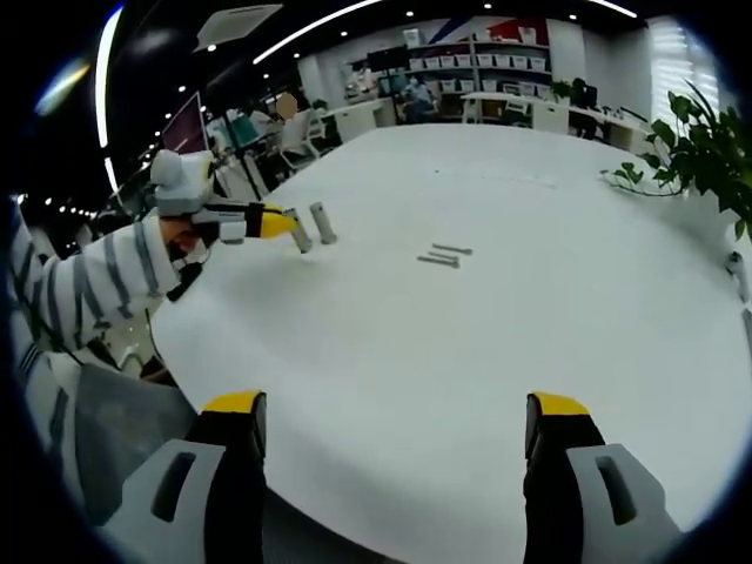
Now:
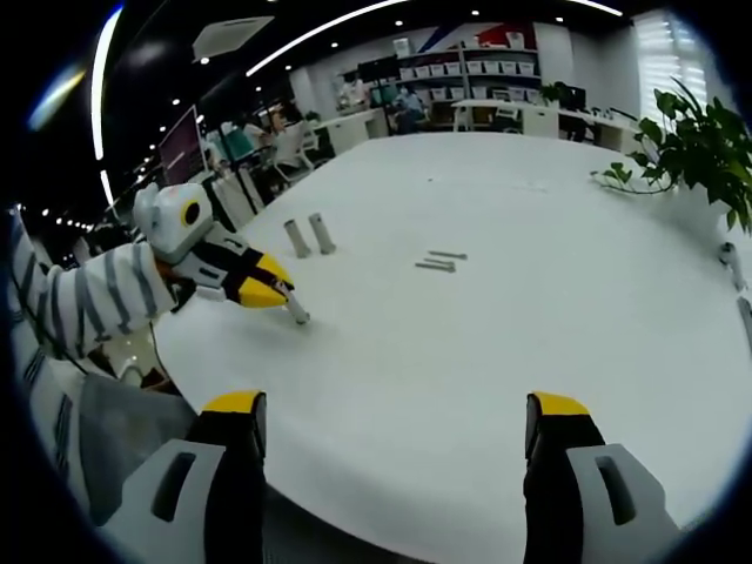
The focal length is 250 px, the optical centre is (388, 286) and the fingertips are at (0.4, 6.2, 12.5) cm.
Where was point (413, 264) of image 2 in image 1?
[416, 258]
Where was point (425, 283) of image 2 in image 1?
[429, 277]
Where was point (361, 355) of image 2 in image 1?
[361, 350]
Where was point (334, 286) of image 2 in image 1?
[335, 277]
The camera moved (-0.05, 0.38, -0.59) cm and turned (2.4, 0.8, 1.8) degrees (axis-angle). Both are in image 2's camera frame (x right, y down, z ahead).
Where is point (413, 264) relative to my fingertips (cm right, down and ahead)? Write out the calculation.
In image 1: (416, 258)
Lens distortion: small
Corrected for the turn = (416, 258) rotated by (-2.4, -0.8, -1.8) degrees = (412, 268)
Disparity in y = 268 - 264 = 4 px, too small to triangulate
Estimated depth ≈ 31.8 cm
Right of the camera = (x - centre x) × depth / focal length = (413 - 388) × 31.8 / 250 = 3.2 cm
Down from the camera = (y - centre y) × depth / focal length = (264 - 286) × 31.8 / 250 = -2.8 cm
From the fingertips = (right, down, depth) - fingertips = (3.2, -2.8, 31.8) - (0.4, 6.2, 12.5) = (2.8, -9.0, 19.3) cm
Is that point where the fingertips would close? no
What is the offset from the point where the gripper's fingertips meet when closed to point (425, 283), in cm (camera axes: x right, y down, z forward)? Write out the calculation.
In image 1: (429, 277)
Lens distortion: small
Corrected for the turn = (429, 277) rotated by (-2.4, -0.8, -1.8) degrees = (425, 286)
Disparity in y = 286 - 283 = 3 px, too small to triangulate
Estimated depth ≈ 29.0 cm
Right of the camera = (x - centre x) × depth / focal length = (425 - 388) × 29.0 / 250 = 4.3 cm
Down from the camera = (y - centre y) × depth / focal length = (283 - 286) × 29.0 / 250 = -0.3 cm
From the fingertips = (right, down, depth) - fingertips = (4.3, -0.3, 29.0) - (0.4, 6.2, 12.5) = (3.9, -6.5, 16.5) cm
Is that point where the fingertips would close? no
